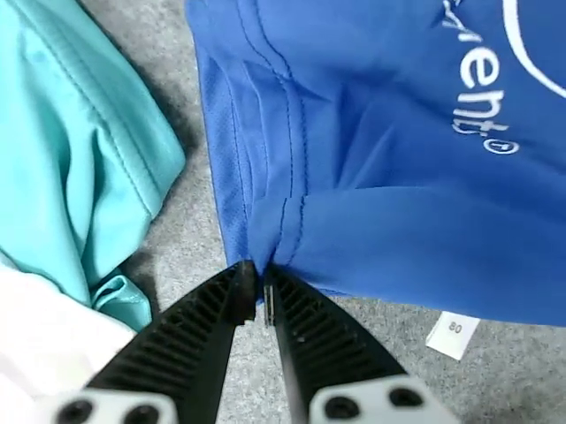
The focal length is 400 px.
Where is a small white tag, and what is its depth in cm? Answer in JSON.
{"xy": [453, 333], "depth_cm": 20.5}
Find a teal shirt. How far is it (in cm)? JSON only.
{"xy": [80, 151], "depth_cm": 15.5}
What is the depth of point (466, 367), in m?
0.212
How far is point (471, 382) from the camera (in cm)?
21.5
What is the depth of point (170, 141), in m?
0.166
